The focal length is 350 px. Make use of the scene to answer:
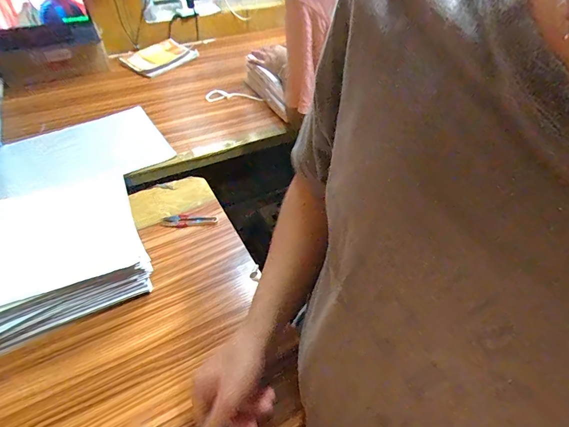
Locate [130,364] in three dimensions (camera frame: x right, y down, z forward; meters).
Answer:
(-0.209, 0.205, 0.472)

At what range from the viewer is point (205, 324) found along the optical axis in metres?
0.518

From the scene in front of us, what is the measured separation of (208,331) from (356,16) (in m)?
0.443

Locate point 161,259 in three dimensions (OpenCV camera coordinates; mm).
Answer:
(-208, 78, 591)

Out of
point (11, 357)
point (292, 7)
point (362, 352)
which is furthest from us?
point (292, 7)

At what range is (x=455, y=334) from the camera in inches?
7.41

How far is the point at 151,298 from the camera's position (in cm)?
53.9

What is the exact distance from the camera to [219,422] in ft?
1.216

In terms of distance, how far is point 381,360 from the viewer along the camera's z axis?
0.819 feet

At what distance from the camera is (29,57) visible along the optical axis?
854 mm

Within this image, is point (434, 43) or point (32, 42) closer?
point (434, 43)

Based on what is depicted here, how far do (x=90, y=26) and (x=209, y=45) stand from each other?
0.376m

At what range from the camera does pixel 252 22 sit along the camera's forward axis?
4.180 ft

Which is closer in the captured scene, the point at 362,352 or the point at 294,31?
the point at 362,352

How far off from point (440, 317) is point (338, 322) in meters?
0.103

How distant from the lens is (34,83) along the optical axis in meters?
0.936

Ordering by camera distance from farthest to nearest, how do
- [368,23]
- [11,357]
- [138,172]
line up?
[138,172]
[11,357]
[368,23]

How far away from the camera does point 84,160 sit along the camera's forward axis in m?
0.919

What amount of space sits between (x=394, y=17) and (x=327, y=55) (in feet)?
0.262

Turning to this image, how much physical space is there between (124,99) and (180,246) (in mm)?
530

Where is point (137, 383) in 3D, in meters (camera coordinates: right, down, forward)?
(-0.193, 0.223, 0.456)

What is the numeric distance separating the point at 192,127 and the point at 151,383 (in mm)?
599

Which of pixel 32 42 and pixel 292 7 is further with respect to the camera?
pixel 32 42
